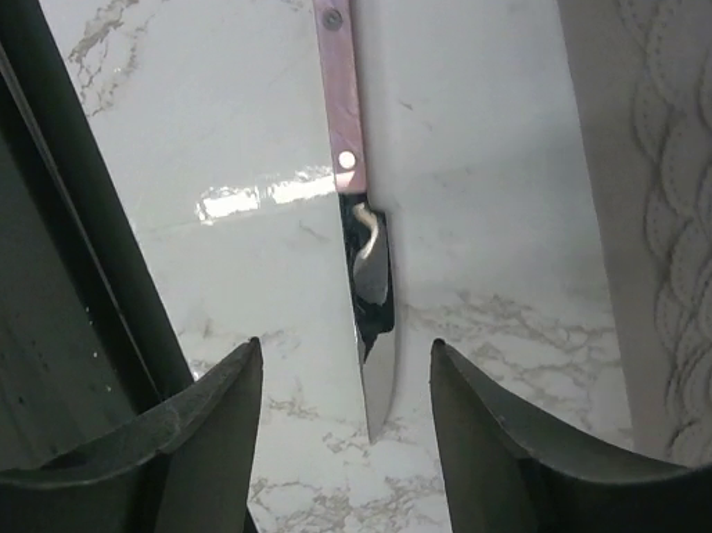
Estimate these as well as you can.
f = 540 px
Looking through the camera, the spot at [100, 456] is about 8 centimeters away.
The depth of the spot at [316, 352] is 24 centimeters.
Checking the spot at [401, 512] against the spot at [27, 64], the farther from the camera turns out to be the spot at [401, 512].
